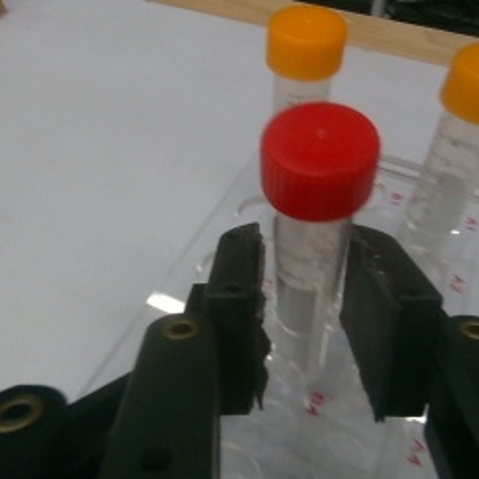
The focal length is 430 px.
Find the true width of the red cap at (322, 136). Measure in centimetres.
around 1.6 centimetres
